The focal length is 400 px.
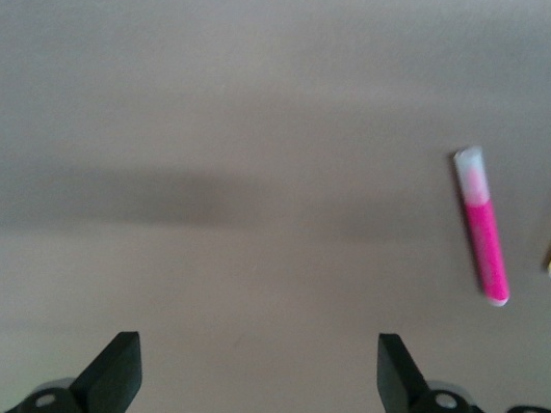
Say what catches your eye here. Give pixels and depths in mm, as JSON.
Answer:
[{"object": "pink marker", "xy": [482, 226], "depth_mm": 267}]

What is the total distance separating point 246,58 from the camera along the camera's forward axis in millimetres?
219

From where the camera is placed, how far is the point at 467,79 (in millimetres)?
227

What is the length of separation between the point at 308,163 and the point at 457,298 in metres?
0.166

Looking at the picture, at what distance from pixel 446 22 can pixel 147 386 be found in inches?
13.97

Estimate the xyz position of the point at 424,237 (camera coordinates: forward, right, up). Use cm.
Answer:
(28.0, 10.5, -2.1)

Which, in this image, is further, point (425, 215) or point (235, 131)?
point (425, 215)

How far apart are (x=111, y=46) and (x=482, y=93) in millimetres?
210

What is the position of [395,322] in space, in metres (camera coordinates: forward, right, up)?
(0.317, 0.095, -0.092)

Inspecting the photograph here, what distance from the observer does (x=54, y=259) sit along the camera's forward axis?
0.927 ft

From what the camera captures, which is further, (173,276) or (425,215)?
(173,276)

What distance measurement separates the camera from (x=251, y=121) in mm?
237

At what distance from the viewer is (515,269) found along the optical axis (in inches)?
11.65

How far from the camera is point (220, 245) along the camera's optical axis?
27.9 cm

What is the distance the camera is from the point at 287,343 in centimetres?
32.6

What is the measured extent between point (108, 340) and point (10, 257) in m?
0.097

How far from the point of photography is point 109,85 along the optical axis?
225mm

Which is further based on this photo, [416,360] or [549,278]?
[416,360]
